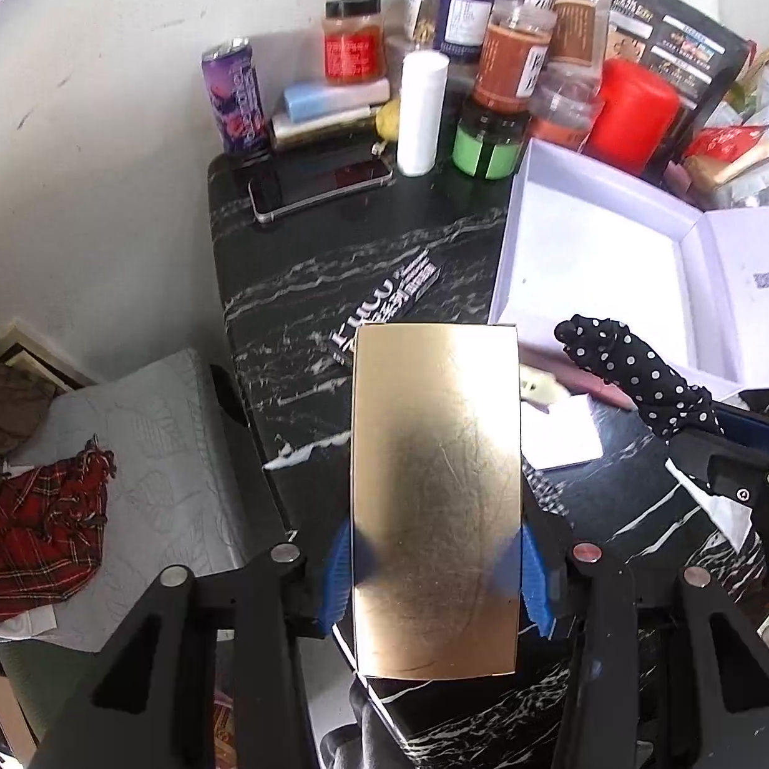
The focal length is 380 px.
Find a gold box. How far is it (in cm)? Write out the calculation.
Location: (434, 429)
Opposite edges: (351, 502), (520, 502)
Apparent size = 520 - 351 = 169 px
Actual size ≈ 4.3 cm
Distance from the camera = focal length * actual size / apparent size = 380 * 4.3 / 169 = 9.7 cm
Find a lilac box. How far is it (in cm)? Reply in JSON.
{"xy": [736, 285], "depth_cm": 27.5}
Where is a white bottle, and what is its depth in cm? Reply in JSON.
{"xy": [424, 68], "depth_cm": 24.7}
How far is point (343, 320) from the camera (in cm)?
29.3
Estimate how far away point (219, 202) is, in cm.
33.1
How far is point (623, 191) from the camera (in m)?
0.346
